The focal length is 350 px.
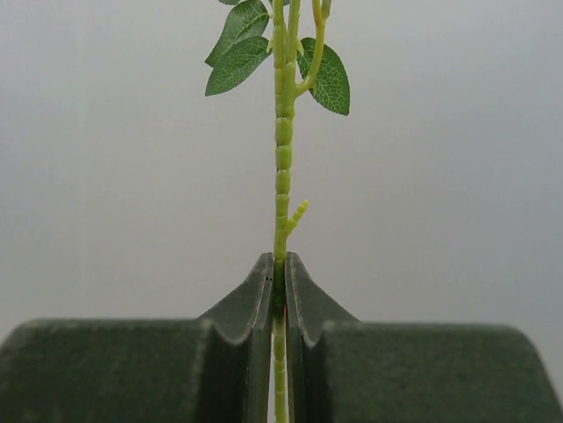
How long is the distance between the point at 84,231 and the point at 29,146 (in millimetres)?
177

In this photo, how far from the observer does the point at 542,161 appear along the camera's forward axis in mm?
463

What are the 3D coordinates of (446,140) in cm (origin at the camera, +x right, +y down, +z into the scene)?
(23.0, -9.9, 48.5)

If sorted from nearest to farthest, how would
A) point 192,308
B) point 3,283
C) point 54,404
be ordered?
point 54,404, point 192,308, point 3,283

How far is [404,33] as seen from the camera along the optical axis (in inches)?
18.93

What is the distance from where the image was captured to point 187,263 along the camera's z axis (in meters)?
0.58

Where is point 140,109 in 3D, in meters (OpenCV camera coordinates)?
(-0.226, -0.163, 0.561)

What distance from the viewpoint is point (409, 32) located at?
47.9 centimetres

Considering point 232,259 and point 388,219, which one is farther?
point 232,259

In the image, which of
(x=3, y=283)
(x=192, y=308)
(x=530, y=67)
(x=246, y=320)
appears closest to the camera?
(x=246, y=320)

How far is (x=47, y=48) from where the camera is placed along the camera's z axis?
572 mm

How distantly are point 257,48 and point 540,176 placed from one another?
1.595ft

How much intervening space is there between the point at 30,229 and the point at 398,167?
644mm

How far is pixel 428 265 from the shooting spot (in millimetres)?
506

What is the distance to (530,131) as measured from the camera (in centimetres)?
46.2

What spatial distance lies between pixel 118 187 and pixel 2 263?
290 millimetres

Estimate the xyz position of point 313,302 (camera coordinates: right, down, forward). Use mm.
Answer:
(8, 24, 92)

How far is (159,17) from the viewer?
1.749ft

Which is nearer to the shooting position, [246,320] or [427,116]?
[246,320]

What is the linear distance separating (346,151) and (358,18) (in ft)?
0.61

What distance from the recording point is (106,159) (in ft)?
1.92

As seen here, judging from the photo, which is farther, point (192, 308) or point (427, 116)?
point (192, 308)

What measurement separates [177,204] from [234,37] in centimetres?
46.4
